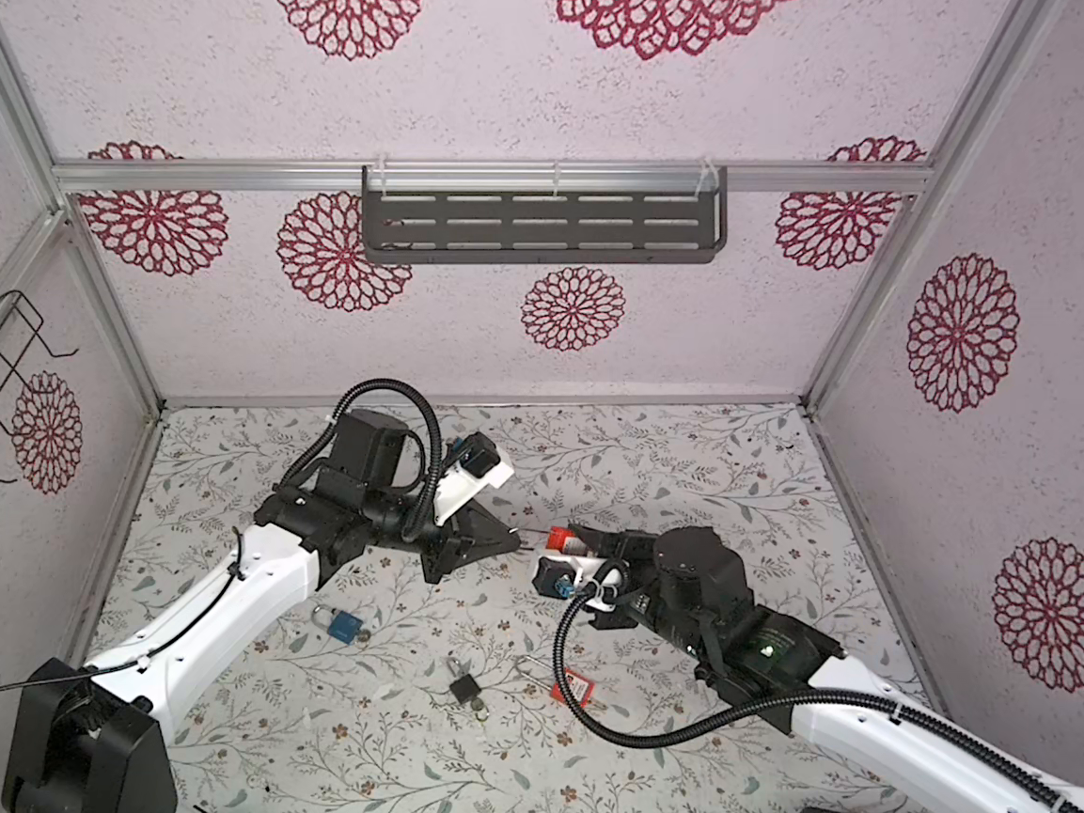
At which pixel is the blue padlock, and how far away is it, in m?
(345, 627), 0.957 m
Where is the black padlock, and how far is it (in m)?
(465, 686), 0.907 m
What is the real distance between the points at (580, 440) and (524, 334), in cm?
20.4
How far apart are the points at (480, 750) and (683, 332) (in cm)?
75.0
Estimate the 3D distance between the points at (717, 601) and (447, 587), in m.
0.498
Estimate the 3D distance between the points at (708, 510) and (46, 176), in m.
1.051
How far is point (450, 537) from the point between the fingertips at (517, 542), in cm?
10.9
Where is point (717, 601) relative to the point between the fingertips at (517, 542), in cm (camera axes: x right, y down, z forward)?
14.6, 2.8, -17.7
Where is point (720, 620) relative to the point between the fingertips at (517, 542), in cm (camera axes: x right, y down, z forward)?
15.1, 4.6, -17.0
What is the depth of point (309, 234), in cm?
102.7
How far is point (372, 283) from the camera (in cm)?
110.0
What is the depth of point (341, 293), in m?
1.114
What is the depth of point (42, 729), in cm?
43.5
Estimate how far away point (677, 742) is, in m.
0.561
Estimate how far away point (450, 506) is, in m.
0.674
